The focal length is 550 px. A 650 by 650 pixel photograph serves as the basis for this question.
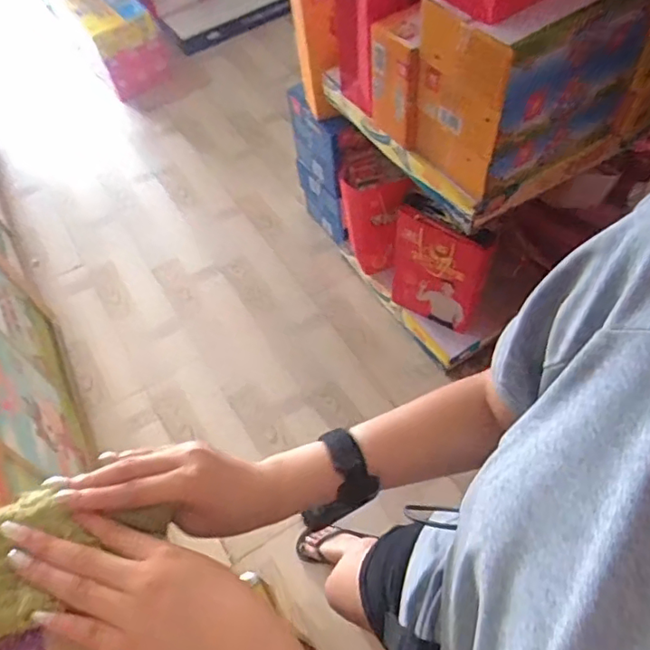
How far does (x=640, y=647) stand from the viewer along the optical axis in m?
0.224

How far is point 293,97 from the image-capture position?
4.796 feet

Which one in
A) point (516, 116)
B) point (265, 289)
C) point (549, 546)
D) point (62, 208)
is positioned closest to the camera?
point (549, 546)

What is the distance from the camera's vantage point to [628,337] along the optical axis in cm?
24.4

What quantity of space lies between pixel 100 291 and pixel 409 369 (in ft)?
3.552

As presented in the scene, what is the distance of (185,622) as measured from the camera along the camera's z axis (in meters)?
0.323

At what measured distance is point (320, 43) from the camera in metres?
1.214

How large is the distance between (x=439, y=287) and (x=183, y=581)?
3.921ft

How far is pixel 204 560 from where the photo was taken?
35.1cm

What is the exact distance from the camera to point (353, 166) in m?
1.453

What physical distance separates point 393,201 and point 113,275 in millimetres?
1033

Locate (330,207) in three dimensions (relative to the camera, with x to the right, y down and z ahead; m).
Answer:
(0.018, -0.358, 1.686)

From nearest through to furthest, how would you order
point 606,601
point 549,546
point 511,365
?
point 606,601, point 549,546, point 511,365

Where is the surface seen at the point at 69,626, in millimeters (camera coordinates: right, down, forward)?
(-148, 174, 323)

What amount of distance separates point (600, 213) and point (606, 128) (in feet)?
2.014

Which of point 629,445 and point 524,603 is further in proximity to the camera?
point 524,603

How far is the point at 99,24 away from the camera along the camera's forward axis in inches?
80.96

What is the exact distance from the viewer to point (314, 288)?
5.823ft

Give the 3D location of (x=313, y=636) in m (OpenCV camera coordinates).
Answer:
(-0.025, 0.699, 1.249)

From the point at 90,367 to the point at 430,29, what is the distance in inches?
54.47

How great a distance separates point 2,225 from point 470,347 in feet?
5.416

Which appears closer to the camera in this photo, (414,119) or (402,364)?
(414,119)

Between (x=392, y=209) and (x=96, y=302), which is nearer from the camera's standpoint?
(x=392, y=209)
